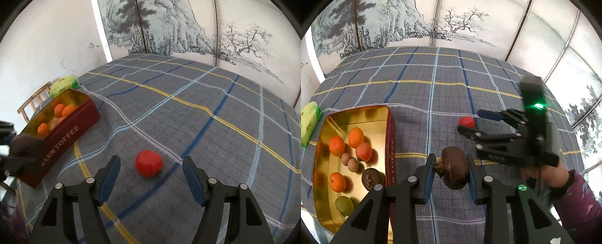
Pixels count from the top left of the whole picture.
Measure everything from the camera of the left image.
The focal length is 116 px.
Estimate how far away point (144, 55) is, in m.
0.609
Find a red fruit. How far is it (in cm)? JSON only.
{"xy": [149, 164], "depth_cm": 12.0}
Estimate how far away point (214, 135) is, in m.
0.160
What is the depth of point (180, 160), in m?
0.141
